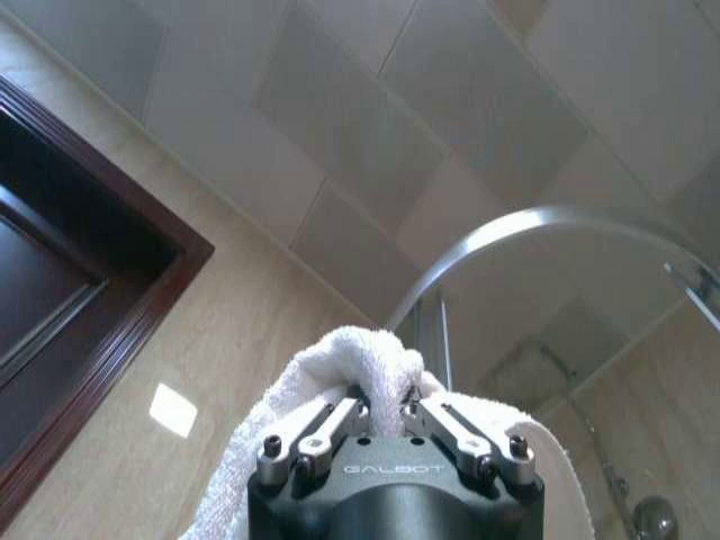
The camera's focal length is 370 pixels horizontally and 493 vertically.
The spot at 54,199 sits one hundred seven centimetres from the camera.
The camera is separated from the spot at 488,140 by one hundred thirteen centimetres.
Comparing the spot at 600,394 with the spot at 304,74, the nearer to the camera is the spot at 304,74.
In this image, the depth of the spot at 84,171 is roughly one hundred five centimetres.
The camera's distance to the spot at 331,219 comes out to one hundred thirty-one centimetres.
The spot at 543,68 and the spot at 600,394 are ninety-three centimetres apart.
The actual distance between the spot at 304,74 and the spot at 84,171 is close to sixty-seven centimetres.
